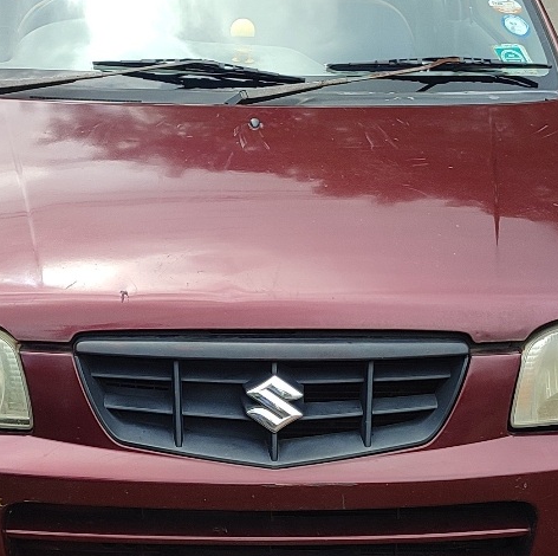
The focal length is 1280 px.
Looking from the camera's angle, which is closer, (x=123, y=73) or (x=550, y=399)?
(x=550, y=399)

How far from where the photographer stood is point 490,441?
84.9 inches

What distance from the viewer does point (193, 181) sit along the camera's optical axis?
2.46 meters

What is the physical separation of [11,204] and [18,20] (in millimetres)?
902

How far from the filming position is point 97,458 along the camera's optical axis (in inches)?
82.1

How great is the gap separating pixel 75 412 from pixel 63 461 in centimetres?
8

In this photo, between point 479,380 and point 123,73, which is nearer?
point 479,380

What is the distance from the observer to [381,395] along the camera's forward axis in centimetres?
217

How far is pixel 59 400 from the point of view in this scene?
6.90ft

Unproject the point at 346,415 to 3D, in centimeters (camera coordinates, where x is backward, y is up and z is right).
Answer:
(-215, -23, 11)

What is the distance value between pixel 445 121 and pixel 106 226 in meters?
0.85

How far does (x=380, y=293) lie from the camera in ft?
7.08

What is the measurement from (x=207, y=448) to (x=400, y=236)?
0.53 m

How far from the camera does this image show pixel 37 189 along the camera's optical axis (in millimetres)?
2429

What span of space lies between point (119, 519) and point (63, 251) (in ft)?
1.55

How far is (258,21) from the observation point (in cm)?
317

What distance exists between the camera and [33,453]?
6.87ft

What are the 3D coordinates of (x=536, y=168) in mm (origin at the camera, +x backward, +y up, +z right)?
(-2606, 223, 523)

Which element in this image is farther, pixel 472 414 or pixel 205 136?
pixel 205 136

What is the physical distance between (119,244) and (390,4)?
4.44 ft

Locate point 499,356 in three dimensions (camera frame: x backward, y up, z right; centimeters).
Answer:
(-216, -13, 37)
